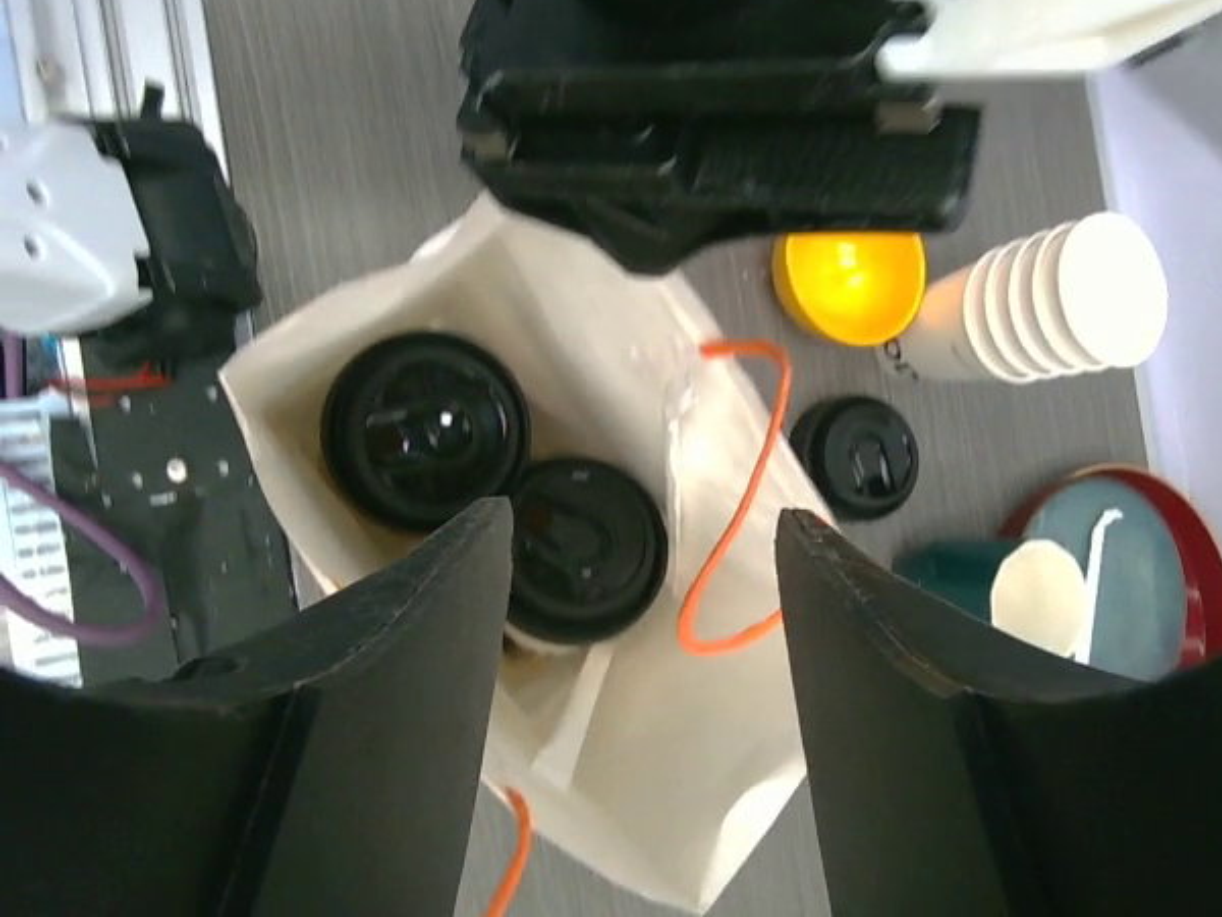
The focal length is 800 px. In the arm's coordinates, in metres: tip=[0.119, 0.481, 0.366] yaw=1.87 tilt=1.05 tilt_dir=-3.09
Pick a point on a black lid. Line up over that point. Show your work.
Black lid: pixel (591, 541)
Spot straight below the gripper: (416, 523)
Gap right in the picture: about 0.060 m
Gap up in the picture: about -0.007 m
Picture right, in the arm's axes = (cos(yaw), sin(yaw)) = (cos(1.87), sin(1.87)) = (-0.295, 0.956)
Picture up, in the arm's axes = (-sin(yaw), cos(yaw)) = (-0.956, -0.295)
Move = gap right * picture right + gap up * picture up = 0.060 * (-0.295, 0.956) + (-0.007) * (-0.956, -0.295) = (-0.011, 0.059) m
Target = tip + move = (0.119, 0.481) + (-0.011, 0.059) = (0.108, 0.540) m
Length of the move = sqrt((-0.011)^2 + 0.059^2) = 0.060 m
Lined up before moving (within 0.02 m)? 0.060 >= 0.02, so no
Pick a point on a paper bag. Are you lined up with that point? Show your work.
Paper bag: pixel (654, 759)
Spot straight below the gripper: (416, 523)
Gap right in the picture: about 0.071 m
Gap up in the picture: about -0.091 m
Picture right, in the arm's axes = (cos(yaw), sin(yaw)) = (cos(1.87), sin(1.87)) = (-0.295, 0.956)
Picture up, in the arm's axes = (-sin(yaw), cos(yaw)) = (-0.956, -0.295)
Move = gap right * picture right + gap up * picture up = 0.071 * (-0.295, 0.956) + (-0.091) * (-0.956, -0.295) = (0.066, 0.095) m
Target = tip + move = (0.119, 0.481) + (0.066, 0.095) = (0.185, 0.576) m
Length of the move = sqrt(0.066^2 + 0.095^2) = 0.116 m
Lined up (within 0.02 m)? 0.116 >= 0.02, so no
